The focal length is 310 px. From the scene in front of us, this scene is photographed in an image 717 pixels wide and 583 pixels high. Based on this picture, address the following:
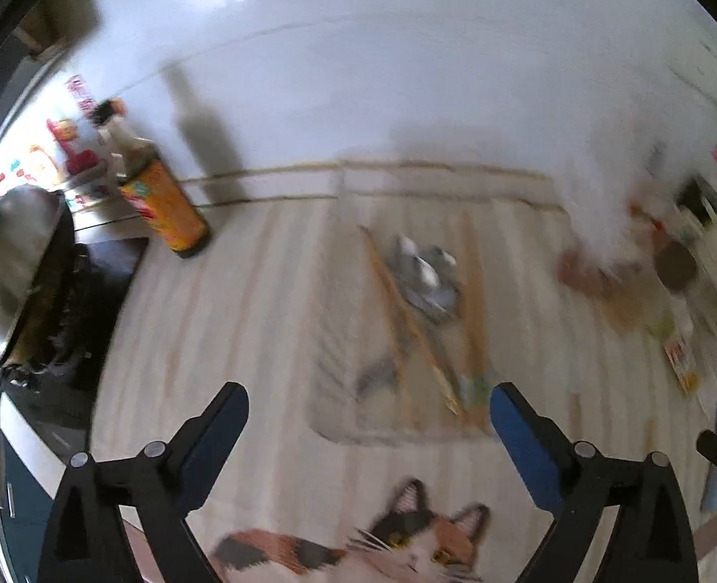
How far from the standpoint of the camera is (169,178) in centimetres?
28.0

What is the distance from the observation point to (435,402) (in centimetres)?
25.8

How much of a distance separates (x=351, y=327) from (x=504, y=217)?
0.720ft

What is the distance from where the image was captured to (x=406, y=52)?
0.711 ft

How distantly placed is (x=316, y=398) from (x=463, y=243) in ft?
0.732

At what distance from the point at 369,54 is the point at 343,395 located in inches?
12.54

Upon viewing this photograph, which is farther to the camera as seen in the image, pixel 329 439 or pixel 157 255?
pixel 157 255

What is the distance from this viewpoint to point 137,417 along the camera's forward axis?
0.918 feet

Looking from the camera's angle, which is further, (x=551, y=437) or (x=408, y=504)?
(x=408, y=504)

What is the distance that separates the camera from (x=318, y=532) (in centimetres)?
21.6

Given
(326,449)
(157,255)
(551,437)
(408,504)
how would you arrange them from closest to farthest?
(551,437) → (408,504) → (326,449) → (157,255)

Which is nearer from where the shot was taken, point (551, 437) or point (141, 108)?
point (551, 437)

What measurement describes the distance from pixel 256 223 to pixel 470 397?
0.320 meters

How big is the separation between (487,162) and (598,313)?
217 millimetres

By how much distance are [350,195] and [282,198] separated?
0.313 feet

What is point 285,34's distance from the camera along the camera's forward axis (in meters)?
0.206

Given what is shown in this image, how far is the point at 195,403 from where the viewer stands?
0.283 metres

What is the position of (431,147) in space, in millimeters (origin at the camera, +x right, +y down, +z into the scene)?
(82, -164, 317)

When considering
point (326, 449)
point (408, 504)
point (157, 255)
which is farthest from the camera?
point (157, 255)

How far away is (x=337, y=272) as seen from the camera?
0.329 meters

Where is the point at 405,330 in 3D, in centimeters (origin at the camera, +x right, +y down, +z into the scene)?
(4.4, 3.7, 29.1)

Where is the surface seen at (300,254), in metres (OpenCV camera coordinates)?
(-0.066, -0.042, 0.346)

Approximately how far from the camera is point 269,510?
22.9 centimetres
